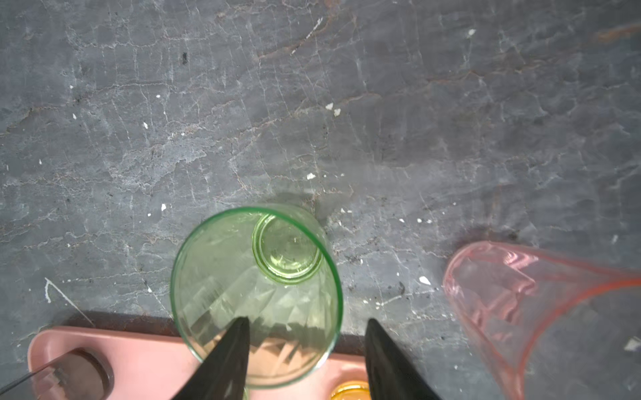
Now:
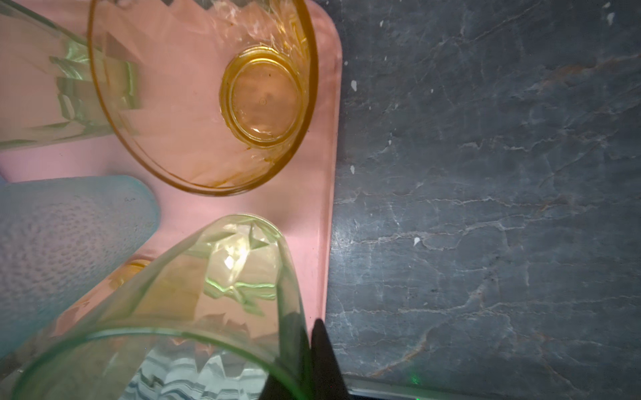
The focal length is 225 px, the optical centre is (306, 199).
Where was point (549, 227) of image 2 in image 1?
out of view
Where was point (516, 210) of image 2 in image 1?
out of view
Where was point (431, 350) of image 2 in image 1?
out of view
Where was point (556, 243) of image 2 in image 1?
out of view
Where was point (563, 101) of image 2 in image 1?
out of view
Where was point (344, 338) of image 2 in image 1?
out of view
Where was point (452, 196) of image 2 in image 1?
out of view
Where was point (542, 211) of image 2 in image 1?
out of view
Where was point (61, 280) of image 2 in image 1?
out of view
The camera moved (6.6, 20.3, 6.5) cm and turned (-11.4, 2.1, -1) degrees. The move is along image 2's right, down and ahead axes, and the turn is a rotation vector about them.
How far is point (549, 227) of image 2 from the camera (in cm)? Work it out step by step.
Same point in image 1: out of view, so can't triangulate
Depth ≈ 17.6 cm
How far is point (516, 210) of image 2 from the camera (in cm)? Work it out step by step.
Same point in image 1: out of view, so can't triangulate
Depth ≈ 17.5 cm
